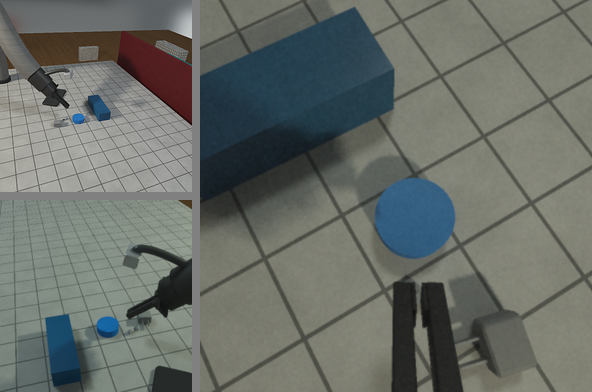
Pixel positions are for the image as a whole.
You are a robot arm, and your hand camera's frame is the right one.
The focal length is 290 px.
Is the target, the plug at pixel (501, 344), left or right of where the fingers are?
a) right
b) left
a
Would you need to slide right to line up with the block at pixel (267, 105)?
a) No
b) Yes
a
